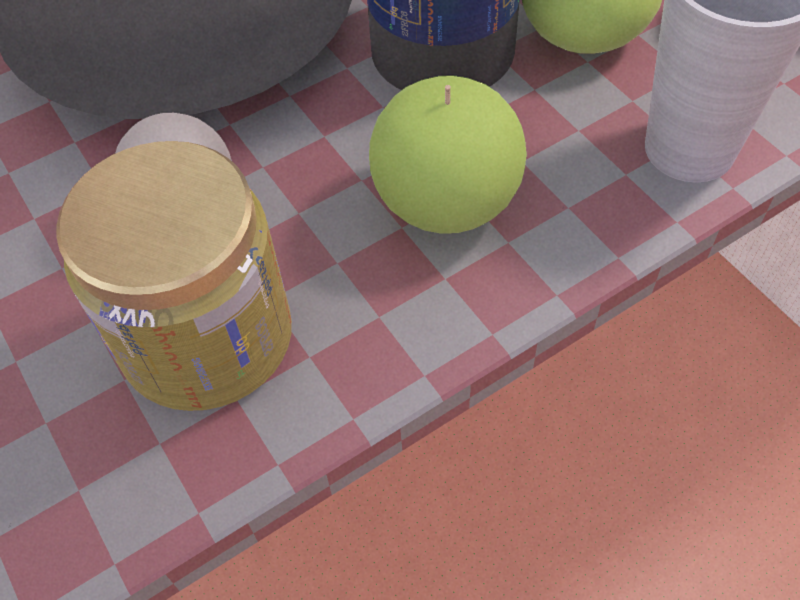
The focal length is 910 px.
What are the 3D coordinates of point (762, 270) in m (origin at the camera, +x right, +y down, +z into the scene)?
(0.484, -0.039, 1.209)

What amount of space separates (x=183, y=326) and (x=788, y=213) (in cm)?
94.8

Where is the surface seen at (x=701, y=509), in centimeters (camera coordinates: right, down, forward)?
(35.6, 24.8, 107.0)

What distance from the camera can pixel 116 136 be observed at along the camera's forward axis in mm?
523

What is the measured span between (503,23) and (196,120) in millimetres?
178

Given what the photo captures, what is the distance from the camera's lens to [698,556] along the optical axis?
3.413ft

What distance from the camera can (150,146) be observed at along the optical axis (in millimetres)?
381

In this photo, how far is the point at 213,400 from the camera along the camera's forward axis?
1.353 feet

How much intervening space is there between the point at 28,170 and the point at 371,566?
682 mm

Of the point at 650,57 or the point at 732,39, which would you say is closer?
the point at 732,39

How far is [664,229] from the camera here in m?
0.472

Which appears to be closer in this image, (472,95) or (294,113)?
(472,95)

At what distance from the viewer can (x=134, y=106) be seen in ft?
1.676

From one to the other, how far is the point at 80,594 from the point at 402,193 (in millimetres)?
227

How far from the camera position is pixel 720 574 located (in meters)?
1.028

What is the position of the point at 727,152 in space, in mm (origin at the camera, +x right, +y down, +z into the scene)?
(169, -76, 468)

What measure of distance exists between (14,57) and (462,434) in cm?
74.5

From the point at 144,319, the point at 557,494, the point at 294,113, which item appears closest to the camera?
the point at 144,319

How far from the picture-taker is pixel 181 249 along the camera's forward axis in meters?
0.351

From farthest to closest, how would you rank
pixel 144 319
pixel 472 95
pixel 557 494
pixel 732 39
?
pixel 557 494
pixel 472 95
pixel 732 39
pixel 144 319

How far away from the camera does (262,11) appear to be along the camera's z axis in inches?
22.52

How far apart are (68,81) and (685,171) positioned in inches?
13.91

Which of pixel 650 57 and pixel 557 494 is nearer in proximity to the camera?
pixel 650 57
